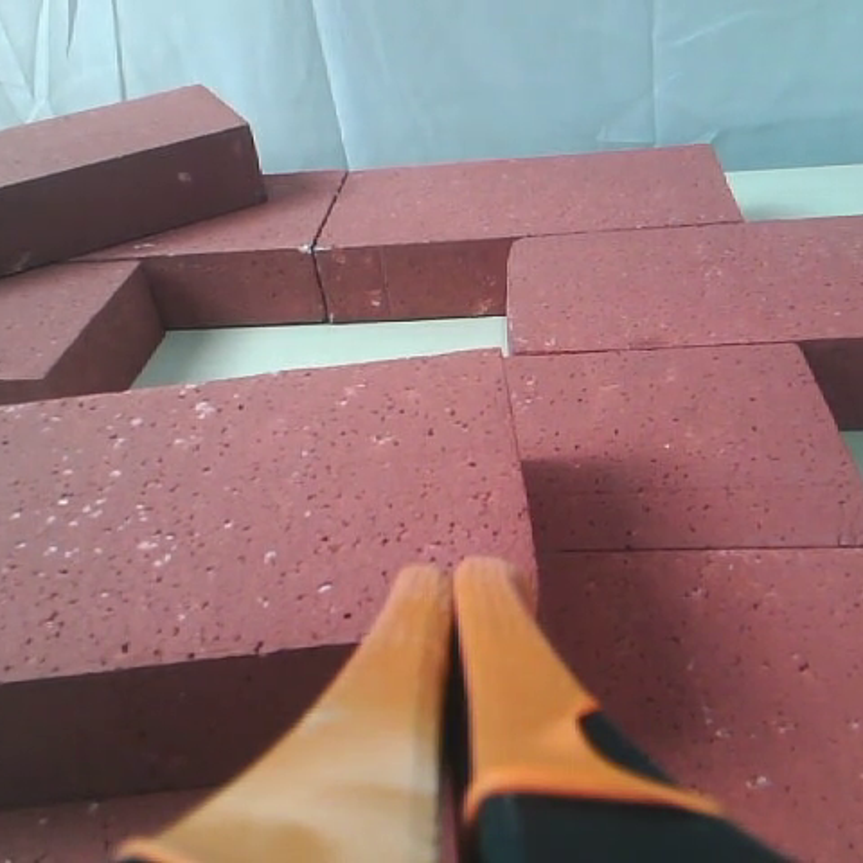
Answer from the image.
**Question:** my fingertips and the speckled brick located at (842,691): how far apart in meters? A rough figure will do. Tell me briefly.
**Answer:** 0.17 m away.

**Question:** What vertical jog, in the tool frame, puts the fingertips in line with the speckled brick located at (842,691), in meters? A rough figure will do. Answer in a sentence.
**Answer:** It's 0.09 m down in the gripper's frame.

